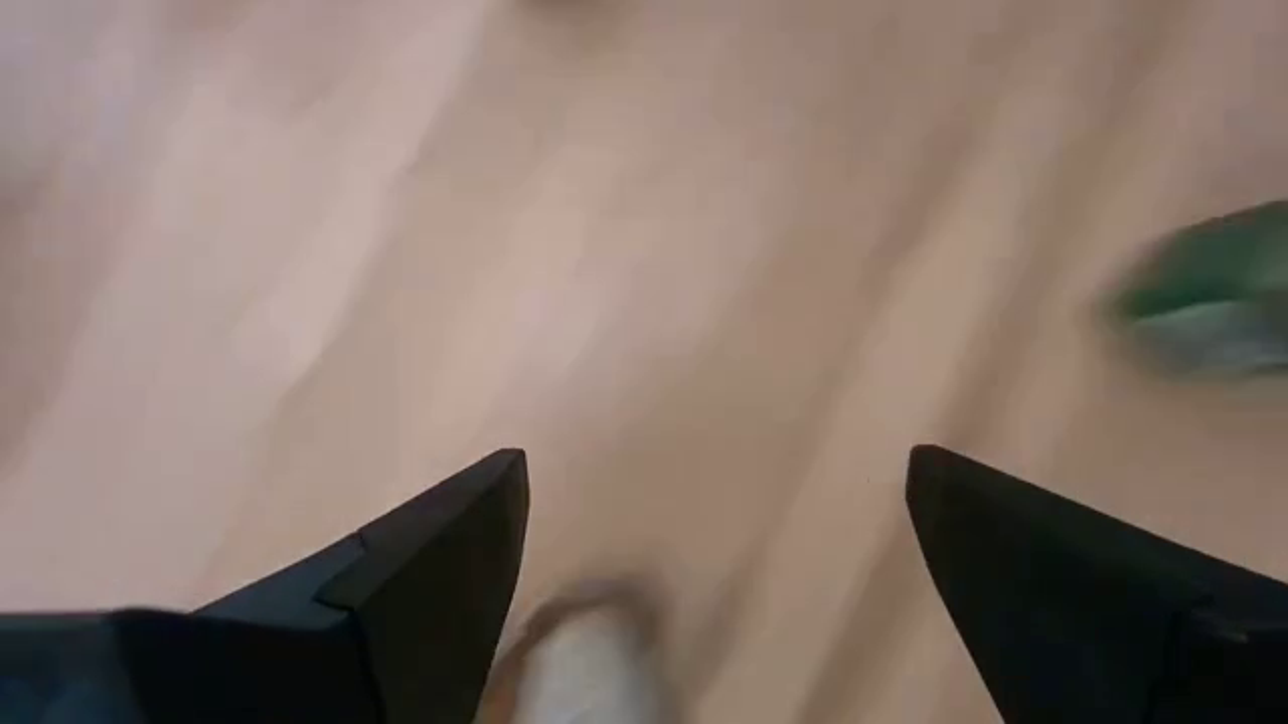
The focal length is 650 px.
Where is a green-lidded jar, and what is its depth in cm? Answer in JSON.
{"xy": [1200, 302], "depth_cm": 21.3}
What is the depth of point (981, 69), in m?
0.262
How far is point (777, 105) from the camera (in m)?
0.262
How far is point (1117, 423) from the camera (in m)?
0.259
